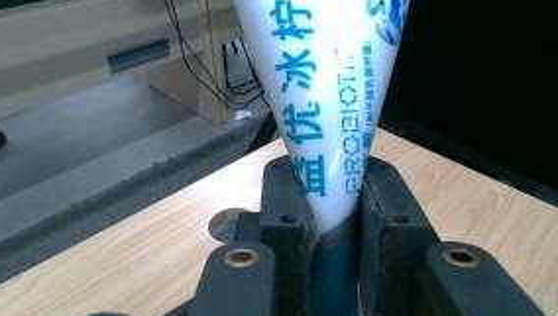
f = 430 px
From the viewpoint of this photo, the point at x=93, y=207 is 54.8 in away.
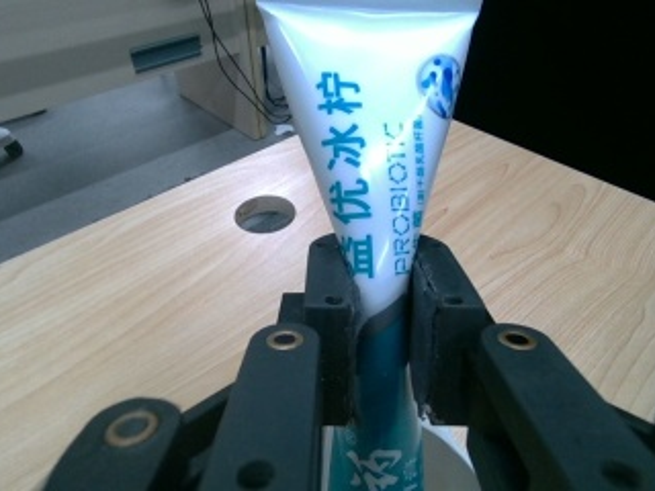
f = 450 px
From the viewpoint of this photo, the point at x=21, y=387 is 9.8 in away.
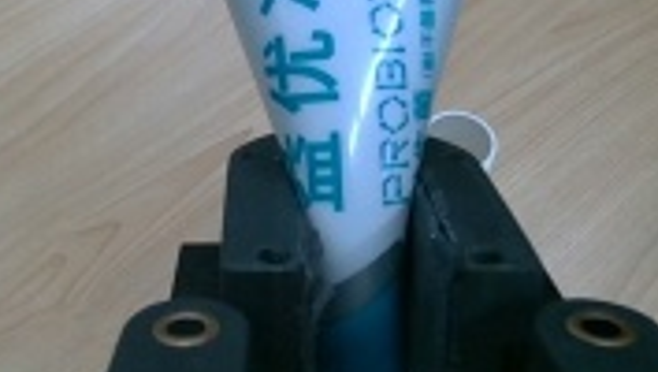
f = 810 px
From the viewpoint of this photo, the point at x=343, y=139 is 3.4 in away.
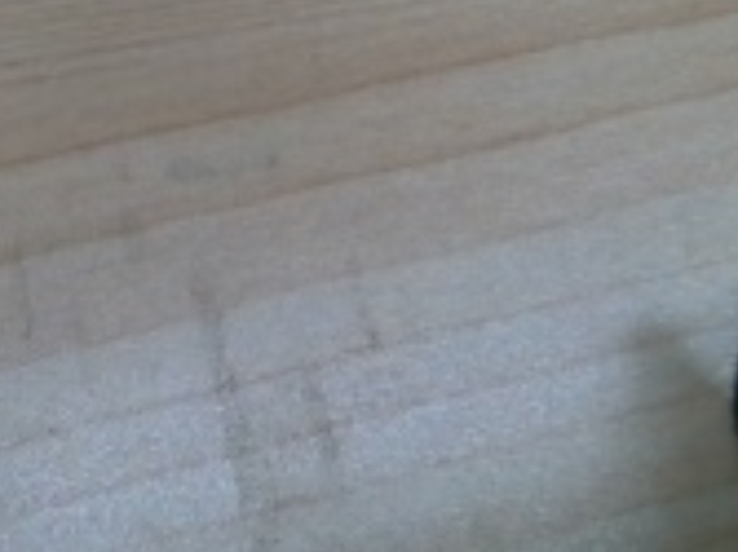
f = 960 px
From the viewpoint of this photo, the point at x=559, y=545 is 3.9 in away.
